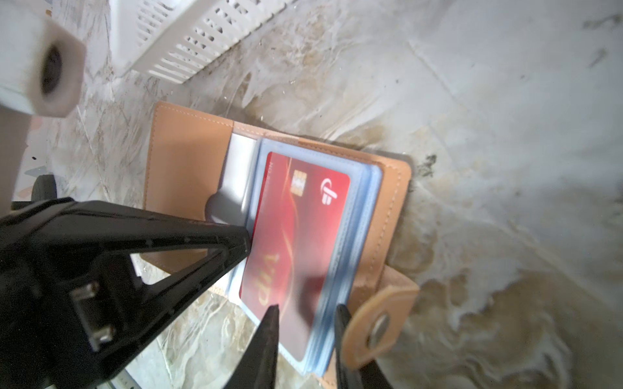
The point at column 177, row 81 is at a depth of 17.6 cm.
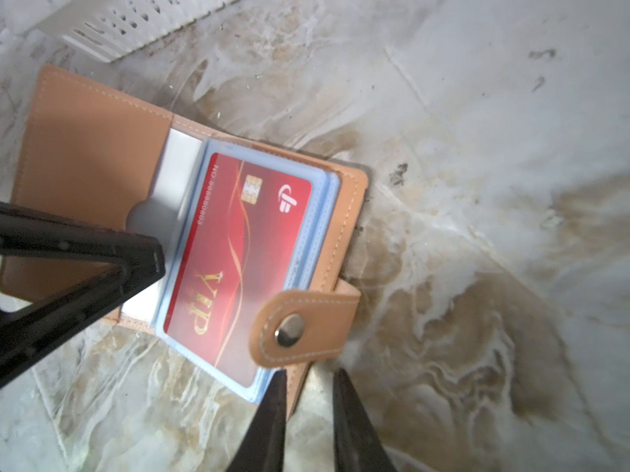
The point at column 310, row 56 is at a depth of 12.0 cm.
